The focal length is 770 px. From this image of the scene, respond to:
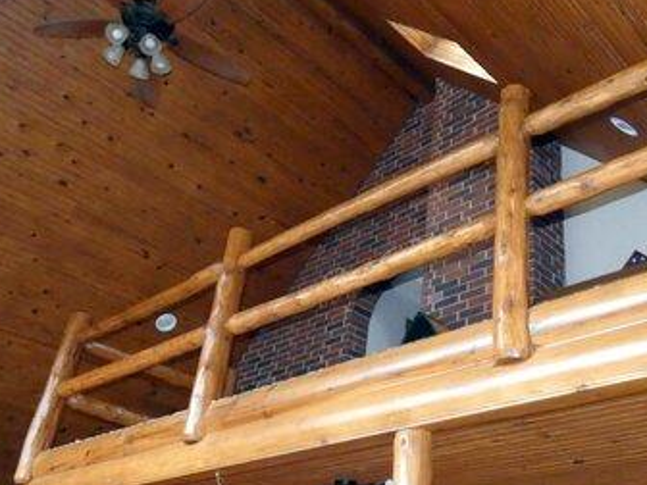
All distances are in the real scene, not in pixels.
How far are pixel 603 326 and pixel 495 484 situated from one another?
188 centimetres

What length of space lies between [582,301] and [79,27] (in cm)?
371

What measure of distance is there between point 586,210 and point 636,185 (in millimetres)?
495

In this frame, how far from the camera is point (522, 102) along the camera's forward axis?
360 centimetres

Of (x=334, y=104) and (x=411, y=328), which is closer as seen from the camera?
(x=411, y=328)

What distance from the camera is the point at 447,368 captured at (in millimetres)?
3159

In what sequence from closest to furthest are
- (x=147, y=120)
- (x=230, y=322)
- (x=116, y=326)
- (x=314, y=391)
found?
(x=314, y=391), (x=230, y=322), (x=116, y=326), (x=147, y=120)

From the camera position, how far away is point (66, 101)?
6.60 metres

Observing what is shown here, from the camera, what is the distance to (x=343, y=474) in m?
4.29

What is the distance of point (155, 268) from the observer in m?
7.57

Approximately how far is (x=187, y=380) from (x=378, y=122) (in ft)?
10.9

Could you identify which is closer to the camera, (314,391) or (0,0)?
(314,391)

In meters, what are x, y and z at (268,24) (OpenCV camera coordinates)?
(-0.46, -1.91, 7.06)

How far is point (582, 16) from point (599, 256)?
9.70ft

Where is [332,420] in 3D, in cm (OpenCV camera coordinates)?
(4, 82, 354)

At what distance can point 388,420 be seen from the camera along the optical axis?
328cm

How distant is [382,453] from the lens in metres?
3.76

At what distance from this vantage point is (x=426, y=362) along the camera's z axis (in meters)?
3.26

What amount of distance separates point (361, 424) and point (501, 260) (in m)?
0.96

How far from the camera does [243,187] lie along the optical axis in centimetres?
771

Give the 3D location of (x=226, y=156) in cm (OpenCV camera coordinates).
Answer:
(-88, -79, 748)

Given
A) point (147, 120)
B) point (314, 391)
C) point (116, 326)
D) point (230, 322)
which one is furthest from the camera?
point (147, 120)

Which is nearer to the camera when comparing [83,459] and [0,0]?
[83,459]
